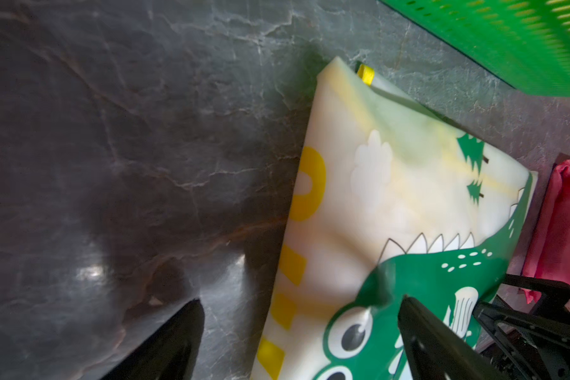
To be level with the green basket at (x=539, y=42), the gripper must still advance 82 millimeters.
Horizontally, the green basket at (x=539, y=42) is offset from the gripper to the right.
